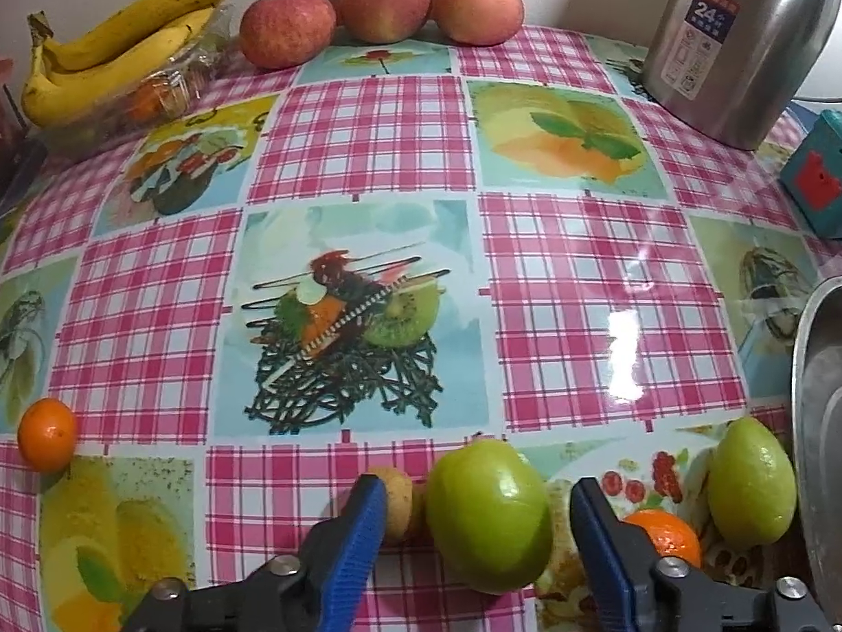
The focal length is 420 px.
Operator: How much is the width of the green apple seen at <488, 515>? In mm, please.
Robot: Somewhere near 38 mm.
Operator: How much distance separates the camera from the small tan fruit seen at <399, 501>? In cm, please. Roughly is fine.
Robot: It's 13 cm away.
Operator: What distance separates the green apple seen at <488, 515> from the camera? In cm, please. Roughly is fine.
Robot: The depth is 12 cm.
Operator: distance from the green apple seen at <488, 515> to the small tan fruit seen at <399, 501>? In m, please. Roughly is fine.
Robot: Around 0.03 m, point to point.
